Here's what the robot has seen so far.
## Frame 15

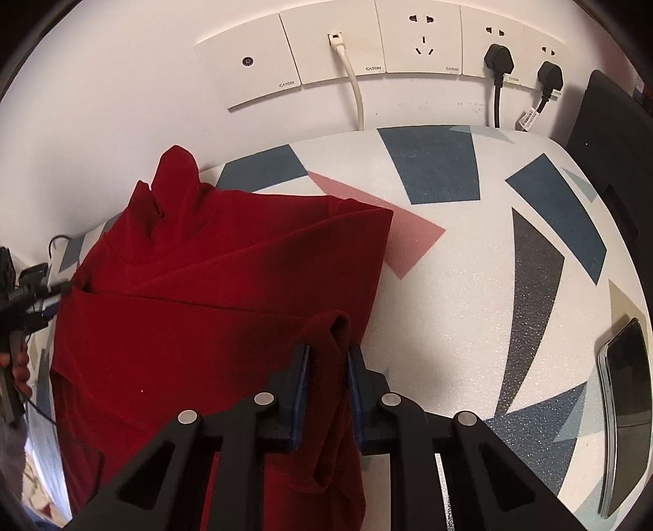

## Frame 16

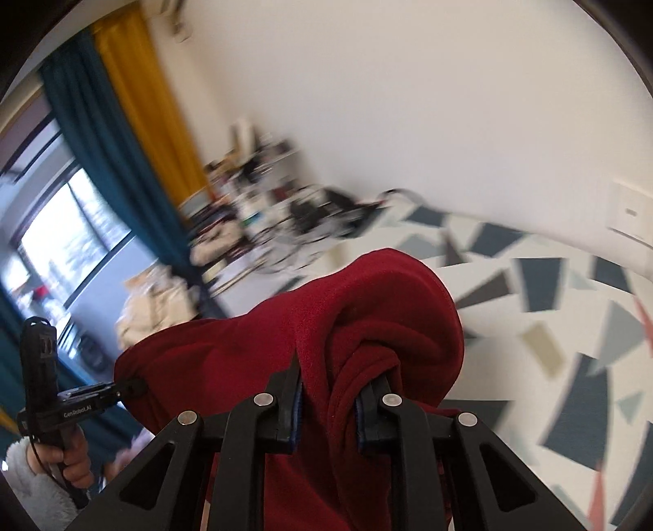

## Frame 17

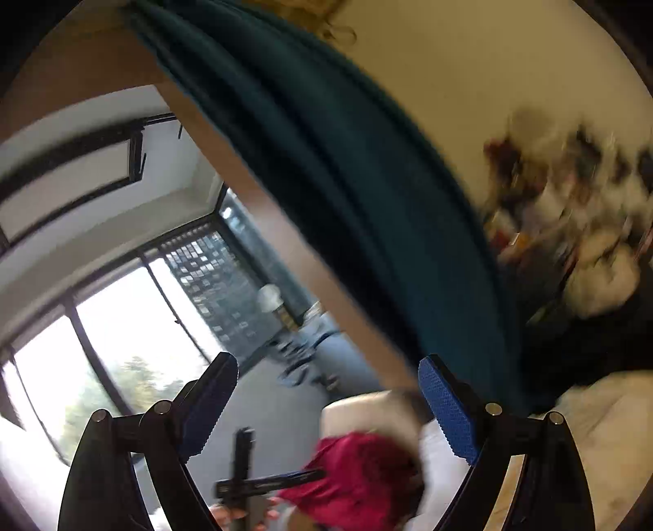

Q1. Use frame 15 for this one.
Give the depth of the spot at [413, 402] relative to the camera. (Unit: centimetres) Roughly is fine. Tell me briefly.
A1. About 7 centimetres.

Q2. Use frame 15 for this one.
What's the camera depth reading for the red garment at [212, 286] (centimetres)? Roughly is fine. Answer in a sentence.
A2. I'd say 15 centimetres.

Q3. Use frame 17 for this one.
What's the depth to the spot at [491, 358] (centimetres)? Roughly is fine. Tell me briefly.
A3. Looks like 36 centimetres.

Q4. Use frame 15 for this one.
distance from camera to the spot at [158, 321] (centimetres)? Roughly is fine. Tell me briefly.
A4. Roughly 15 centimetres from the viewpoint.

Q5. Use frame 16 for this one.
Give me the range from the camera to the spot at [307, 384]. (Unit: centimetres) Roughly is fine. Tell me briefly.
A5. Looks like 8 centimetres.

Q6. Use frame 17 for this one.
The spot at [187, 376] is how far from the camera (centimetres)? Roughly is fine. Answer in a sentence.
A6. The spot at [187, 376] sits about 131 centimetres away.

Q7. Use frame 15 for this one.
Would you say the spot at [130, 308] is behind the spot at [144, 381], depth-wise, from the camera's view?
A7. Yes

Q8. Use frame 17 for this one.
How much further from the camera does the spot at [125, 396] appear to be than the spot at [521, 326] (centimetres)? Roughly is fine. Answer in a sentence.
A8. It's 58 centimetres deeper.

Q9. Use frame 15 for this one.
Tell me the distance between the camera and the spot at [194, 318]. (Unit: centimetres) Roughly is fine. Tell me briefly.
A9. Somewhere near 15 centimetres.

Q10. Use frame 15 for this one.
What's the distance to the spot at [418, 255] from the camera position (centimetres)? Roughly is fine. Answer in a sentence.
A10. I'd say 15 centimetres.

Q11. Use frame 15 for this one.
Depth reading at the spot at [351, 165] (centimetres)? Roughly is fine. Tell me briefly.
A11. Around 19 centimetres.

